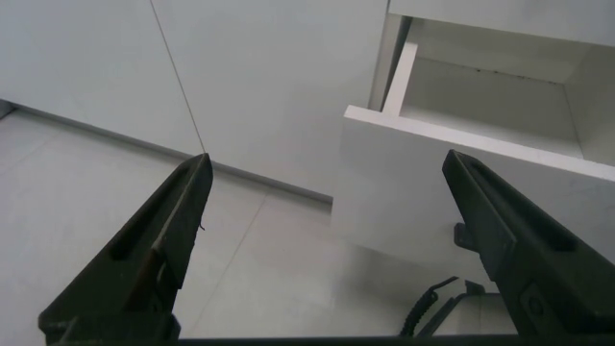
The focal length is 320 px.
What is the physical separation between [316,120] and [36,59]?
664mm

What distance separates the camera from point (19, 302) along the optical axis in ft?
2.199

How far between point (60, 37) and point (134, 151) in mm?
349

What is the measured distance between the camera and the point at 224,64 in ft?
1.741

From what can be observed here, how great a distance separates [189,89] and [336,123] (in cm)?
29.2

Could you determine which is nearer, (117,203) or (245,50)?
(245,50)

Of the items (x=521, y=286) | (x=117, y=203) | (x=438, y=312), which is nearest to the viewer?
(x=521, y=286)

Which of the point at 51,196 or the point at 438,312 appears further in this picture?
the point at 51,196

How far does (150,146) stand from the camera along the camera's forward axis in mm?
911

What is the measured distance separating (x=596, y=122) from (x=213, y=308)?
2.470 feet

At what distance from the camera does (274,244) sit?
740mm

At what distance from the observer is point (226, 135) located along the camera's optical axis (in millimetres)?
661

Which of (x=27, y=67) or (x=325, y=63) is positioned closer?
(x=325, y=63)

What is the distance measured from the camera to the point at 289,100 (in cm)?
53.7

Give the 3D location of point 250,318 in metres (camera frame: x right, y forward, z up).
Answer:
(-0.112, 0.643, -0.291)

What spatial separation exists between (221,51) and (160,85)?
18.4cm

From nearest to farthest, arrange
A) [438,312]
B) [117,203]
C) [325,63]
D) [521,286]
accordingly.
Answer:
[521,286] < [325,63] < [438,312] < [117,203]

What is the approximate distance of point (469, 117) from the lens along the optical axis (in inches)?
20.69

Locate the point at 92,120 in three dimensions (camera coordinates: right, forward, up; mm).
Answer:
(-547, 807, 144)

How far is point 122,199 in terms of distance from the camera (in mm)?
814

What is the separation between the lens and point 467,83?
59.1cm

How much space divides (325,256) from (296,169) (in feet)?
0.706

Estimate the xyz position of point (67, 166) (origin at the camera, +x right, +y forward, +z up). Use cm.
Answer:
(-66.5, 87.7, 2.7)
